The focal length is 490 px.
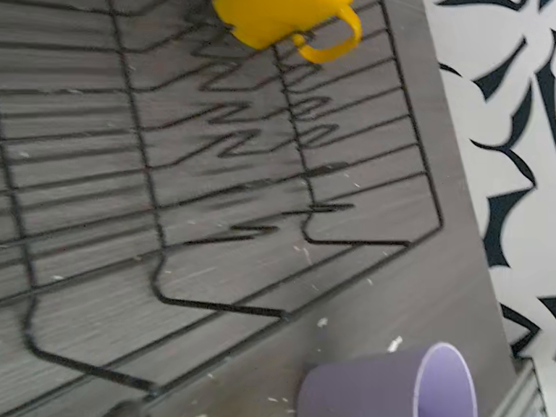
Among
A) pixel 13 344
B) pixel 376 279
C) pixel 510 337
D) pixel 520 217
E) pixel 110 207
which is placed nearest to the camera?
pixel 13 344

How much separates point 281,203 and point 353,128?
148 millimetres

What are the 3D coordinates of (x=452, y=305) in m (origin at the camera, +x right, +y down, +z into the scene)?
(0.236, 0.120, 0.626)

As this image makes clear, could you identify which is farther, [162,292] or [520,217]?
[520,217]

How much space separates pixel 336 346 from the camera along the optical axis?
0.470m

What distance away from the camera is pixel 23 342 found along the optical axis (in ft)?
1.011

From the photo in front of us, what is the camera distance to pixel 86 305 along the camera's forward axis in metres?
0.331

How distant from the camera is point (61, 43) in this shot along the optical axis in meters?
0.340

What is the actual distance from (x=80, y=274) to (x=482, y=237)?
25.66 inches

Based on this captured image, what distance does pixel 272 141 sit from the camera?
1.492ft

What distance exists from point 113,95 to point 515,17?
0.621m

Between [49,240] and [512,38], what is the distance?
68.2 cm

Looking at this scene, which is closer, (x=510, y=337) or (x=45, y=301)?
(x=45, y=301)

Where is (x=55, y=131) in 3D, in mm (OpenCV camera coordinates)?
(-132, -47, 332)

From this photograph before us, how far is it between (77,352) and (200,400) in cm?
9.2

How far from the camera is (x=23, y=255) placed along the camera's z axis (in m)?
0.312

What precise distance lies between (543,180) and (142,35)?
2.000 feet

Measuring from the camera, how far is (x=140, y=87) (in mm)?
373

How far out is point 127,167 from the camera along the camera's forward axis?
0.359 m

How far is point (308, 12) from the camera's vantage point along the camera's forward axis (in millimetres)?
369

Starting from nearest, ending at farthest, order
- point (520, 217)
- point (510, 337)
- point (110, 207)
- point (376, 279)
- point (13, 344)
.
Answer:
point (13, 344)
point (110, 207)
point (376, 279)
point (520, 217)
point (510, 337)

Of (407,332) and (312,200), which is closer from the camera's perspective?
(312,200)

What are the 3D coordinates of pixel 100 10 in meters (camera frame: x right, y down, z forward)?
(-0.119, -0.131, 0.358)
